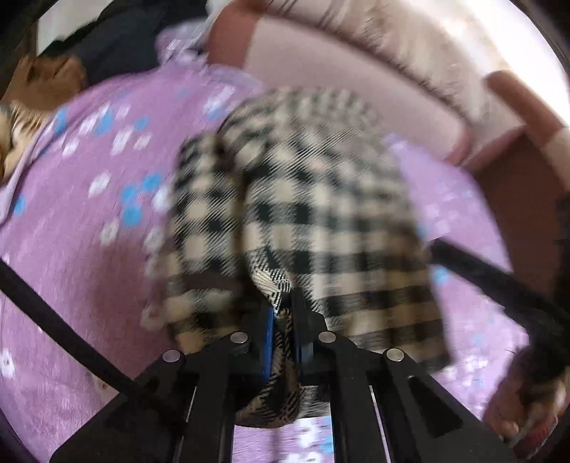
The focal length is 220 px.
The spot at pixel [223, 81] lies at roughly 31 centimetres from the camera.
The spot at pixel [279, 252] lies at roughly 11 centimetres from the camera.
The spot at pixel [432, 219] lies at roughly 29 centimetres from the camera.
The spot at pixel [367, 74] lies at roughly 35 centimetres from the camera.
